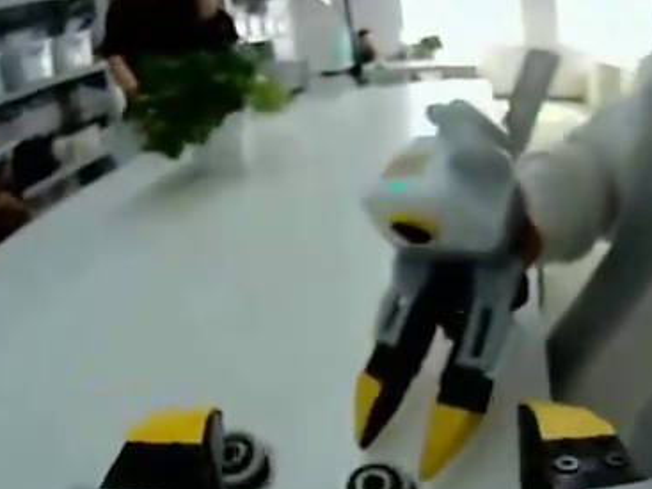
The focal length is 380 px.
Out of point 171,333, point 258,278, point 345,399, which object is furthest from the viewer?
point 258,278

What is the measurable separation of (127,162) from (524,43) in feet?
15.940

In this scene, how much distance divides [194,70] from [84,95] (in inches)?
92.17

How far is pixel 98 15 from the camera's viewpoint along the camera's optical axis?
173.9cm

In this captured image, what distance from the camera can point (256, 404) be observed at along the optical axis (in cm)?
26.5

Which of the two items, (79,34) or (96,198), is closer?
(96,198)

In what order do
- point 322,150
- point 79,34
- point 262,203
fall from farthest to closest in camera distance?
point 79,34
point 322,150
point 262,203

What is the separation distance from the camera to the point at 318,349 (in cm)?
30.8

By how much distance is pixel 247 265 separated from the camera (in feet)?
1.465

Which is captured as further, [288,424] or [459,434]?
[288,424]

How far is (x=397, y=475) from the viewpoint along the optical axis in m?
0.181

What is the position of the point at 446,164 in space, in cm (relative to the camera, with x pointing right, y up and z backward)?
(5.6, 3.7, -16.7)

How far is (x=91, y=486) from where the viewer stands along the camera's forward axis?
0.656 feet

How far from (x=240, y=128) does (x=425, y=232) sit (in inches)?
27.78

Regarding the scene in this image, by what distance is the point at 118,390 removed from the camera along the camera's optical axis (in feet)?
0.952

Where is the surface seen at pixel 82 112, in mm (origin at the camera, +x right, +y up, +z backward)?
(-1853, 956, -2280)

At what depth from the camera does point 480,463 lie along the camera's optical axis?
0.191 m

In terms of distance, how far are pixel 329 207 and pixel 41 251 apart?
2.016 feet

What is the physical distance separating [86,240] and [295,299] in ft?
1.645

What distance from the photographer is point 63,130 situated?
85.84 inches

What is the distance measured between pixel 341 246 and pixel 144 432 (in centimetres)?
37.2

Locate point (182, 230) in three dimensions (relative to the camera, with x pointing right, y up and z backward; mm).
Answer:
(-232, 22, -576)

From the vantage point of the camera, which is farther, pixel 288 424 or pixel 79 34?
pixel 79 34
